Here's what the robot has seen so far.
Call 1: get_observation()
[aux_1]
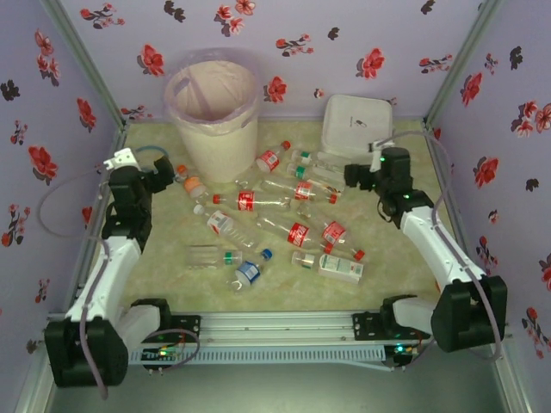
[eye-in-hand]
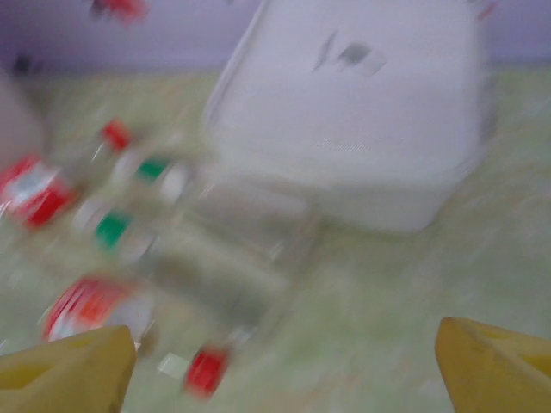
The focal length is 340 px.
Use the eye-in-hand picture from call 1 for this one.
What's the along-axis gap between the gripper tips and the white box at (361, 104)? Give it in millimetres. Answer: 215 mm.
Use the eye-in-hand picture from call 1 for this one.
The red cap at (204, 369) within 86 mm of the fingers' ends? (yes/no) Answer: No.
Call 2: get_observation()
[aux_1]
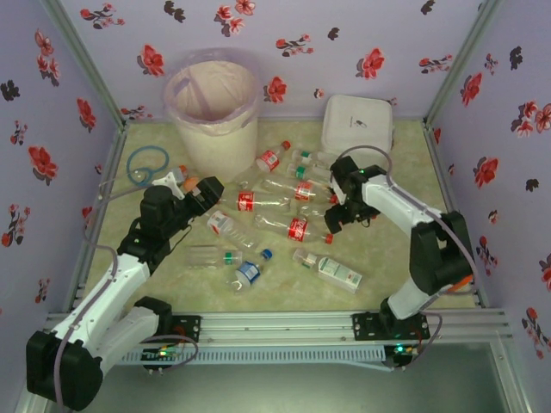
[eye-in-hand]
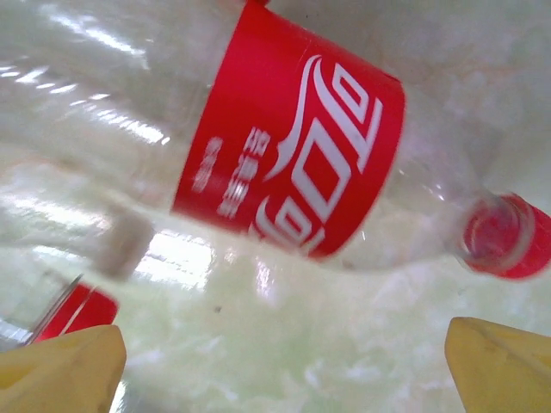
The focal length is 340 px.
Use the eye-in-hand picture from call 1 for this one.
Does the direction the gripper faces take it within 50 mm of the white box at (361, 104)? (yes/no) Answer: No.
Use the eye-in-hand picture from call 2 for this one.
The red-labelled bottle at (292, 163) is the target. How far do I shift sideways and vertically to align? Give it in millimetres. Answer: Right by 1 mm / up by 49 mm.
